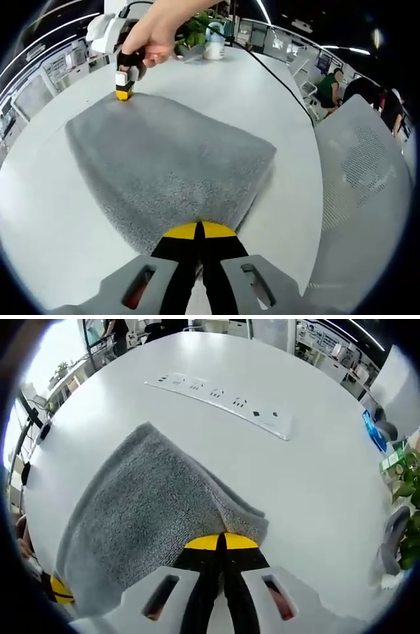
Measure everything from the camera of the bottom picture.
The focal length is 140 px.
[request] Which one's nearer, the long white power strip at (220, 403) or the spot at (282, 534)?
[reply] spot at (282, 534)
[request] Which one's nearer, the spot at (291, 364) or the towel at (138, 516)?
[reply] towel at (138, 516)
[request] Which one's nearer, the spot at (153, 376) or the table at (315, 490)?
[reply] table at (315, 490)
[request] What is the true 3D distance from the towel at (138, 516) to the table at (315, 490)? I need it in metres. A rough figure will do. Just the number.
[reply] 0.20
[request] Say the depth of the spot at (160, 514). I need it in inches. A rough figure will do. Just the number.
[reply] 4
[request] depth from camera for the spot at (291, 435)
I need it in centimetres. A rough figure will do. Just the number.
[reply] 18
